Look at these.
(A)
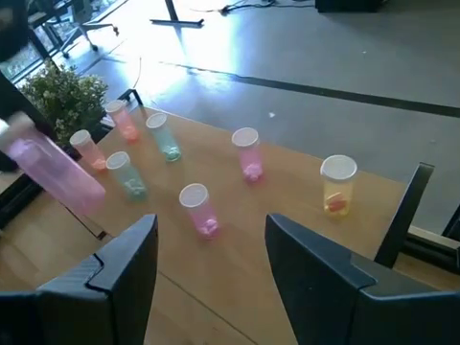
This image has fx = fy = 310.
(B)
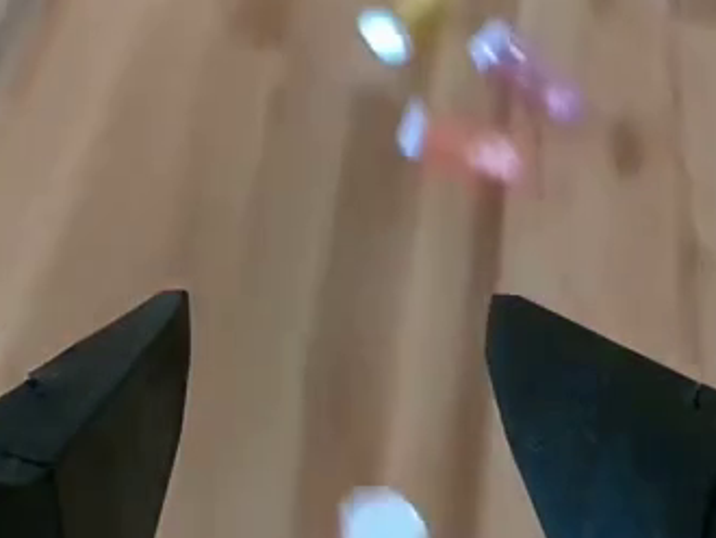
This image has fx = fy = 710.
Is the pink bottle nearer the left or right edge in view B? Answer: right
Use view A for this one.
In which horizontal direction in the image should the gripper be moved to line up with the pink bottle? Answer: left
